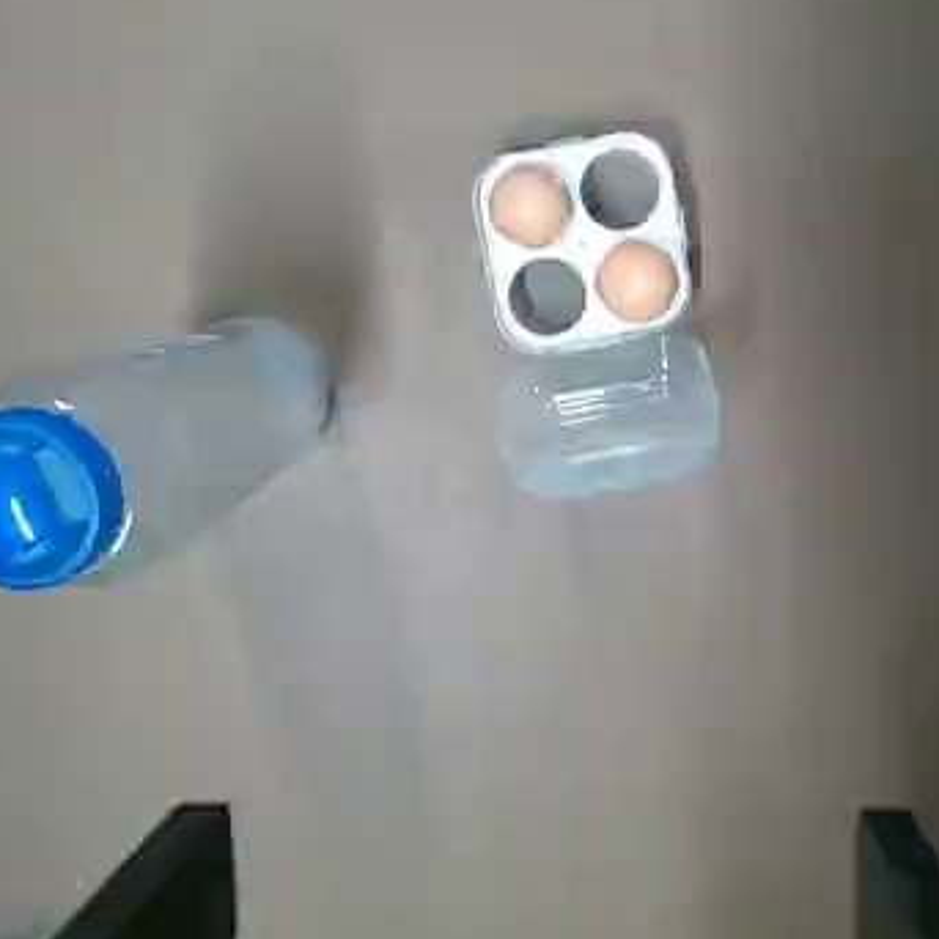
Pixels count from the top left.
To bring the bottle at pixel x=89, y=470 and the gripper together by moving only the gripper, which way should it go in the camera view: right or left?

left

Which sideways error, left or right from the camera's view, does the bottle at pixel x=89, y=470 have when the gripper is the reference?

left

